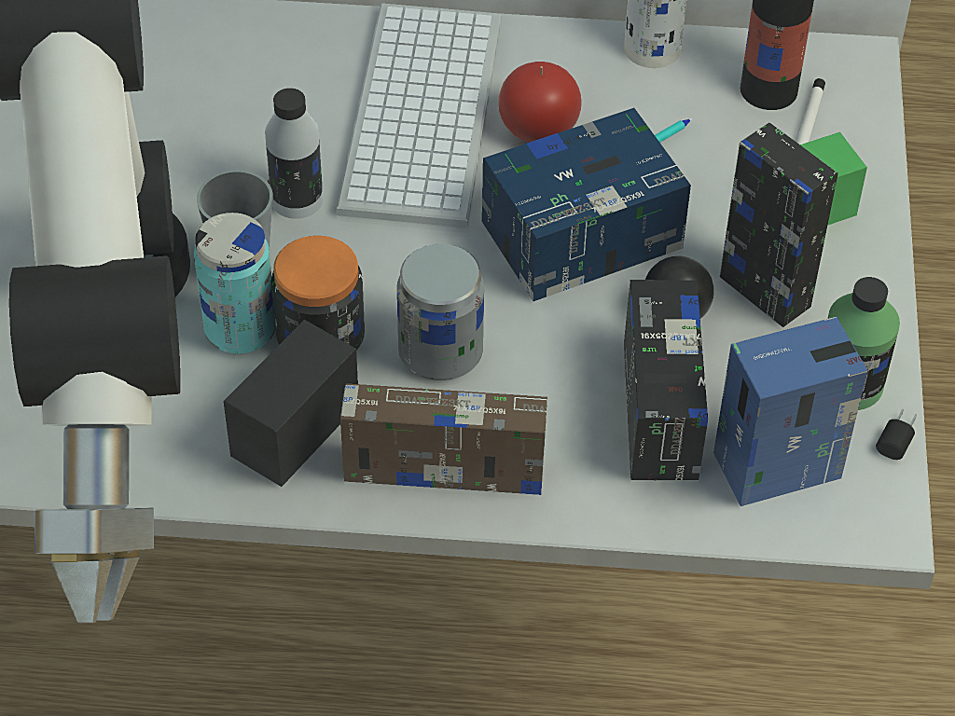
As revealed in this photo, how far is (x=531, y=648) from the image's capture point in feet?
9.363

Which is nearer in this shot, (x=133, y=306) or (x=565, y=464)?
(x=133, y=306)

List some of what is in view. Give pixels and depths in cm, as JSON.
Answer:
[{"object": "marker", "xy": [811, 111], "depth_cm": 222.2}, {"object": "jar", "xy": [234, 282], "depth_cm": 194.2}]

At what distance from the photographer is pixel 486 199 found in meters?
2.098

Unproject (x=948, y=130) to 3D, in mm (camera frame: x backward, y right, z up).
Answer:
(-3467, 752, 364)

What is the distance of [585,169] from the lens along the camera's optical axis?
80.98 inches

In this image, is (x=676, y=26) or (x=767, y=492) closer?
(x=767, y=492)

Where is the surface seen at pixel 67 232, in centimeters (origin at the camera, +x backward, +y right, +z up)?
(-162.1, -30.6, 9.4)

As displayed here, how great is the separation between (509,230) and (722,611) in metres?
0.993

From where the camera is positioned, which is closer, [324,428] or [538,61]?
[324,428]

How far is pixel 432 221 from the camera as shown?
6.979ft

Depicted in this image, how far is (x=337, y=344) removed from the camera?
193.0 centimetres

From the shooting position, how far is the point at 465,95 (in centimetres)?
222.3

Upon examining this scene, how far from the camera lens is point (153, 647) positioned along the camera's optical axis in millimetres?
2848

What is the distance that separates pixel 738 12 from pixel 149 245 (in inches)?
28.64

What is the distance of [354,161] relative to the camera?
2166mm

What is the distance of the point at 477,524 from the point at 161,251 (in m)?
0.393

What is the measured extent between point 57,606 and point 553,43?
1094 mm
